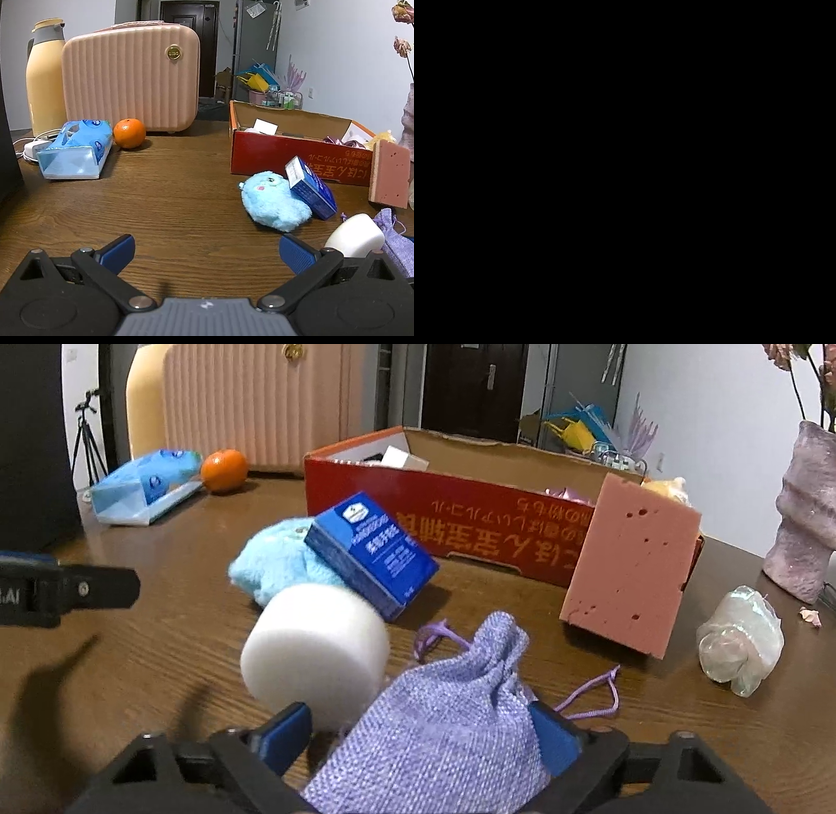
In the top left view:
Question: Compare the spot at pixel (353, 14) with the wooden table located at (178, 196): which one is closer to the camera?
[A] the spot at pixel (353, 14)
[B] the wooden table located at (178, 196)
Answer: [B]

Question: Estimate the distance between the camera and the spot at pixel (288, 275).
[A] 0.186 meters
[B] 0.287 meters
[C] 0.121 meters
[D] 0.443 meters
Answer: [A]

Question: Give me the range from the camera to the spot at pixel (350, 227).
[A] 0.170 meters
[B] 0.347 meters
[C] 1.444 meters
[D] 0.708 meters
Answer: [A]

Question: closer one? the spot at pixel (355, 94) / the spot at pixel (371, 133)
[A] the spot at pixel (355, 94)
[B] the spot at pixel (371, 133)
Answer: [B]

